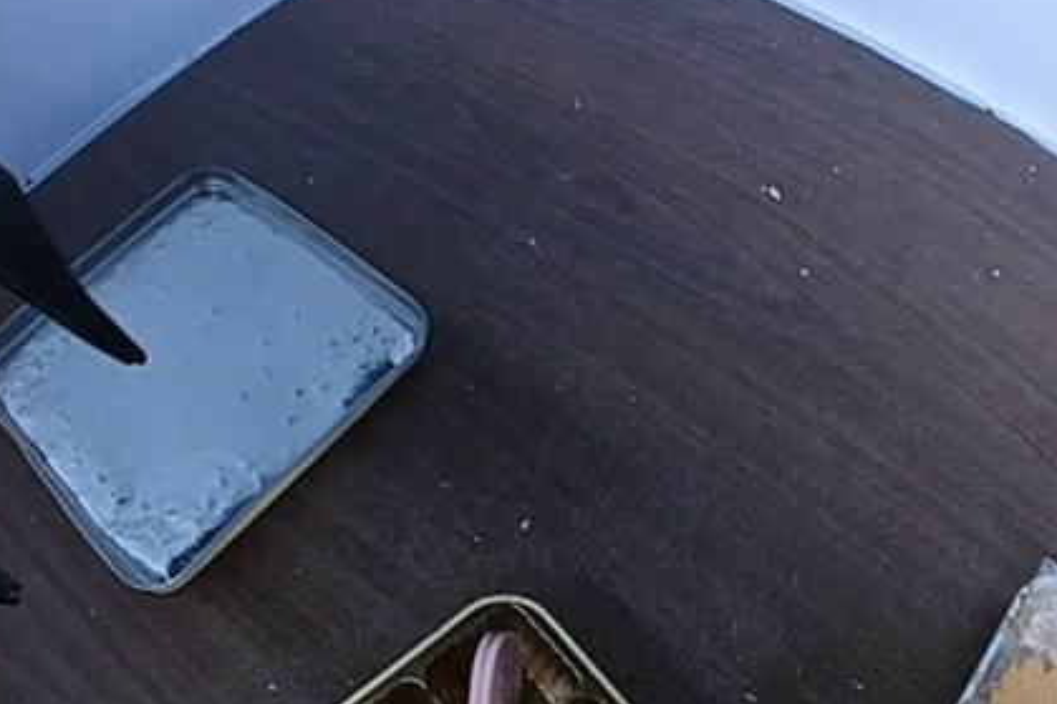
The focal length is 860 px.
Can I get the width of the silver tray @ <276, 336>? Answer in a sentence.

For the silver tray @ <276, 336>, the width is 0.190 meters.

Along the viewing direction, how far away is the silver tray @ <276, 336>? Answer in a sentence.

The silver tray @ <276, 336> has a depth from the camera of 0.417 meters.

